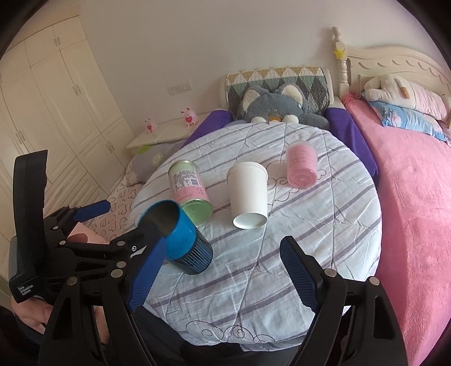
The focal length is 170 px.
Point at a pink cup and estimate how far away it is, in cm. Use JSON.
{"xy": [301, 154], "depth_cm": 27.9}
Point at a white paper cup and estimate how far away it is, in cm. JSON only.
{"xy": [248, 177], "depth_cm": 27.2}
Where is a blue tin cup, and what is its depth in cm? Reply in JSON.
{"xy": [190, 250], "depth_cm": 20.6}
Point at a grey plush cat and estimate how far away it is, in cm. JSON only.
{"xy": [285, 105], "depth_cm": 82.5}
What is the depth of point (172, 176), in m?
0.336
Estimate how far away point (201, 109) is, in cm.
142.7
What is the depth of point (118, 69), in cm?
126.9
